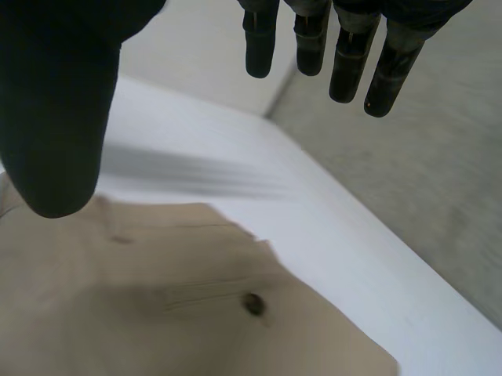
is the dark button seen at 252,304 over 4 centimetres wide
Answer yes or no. No
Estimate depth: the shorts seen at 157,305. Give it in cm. Around 25 centimetres
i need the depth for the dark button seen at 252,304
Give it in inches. Around 12 inches
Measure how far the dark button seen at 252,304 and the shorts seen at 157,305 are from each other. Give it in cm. Around 9 centimetres
